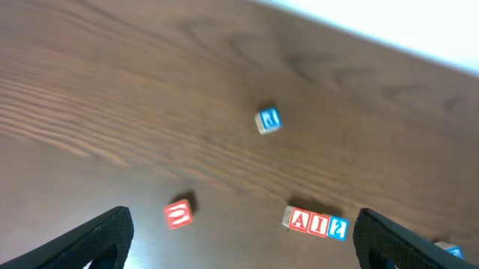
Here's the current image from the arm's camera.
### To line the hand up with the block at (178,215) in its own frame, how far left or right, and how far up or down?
0.086 m to the left, 0.172 m down

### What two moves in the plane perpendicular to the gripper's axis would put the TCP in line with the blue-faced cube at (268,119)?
0.041 m to the right, 0.072 m down

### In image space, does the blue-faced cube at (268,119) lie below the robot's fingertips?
no

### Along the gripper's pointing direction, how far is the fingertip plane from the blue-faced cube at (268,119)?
0.277 m

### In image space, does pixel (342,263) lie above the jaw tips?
no

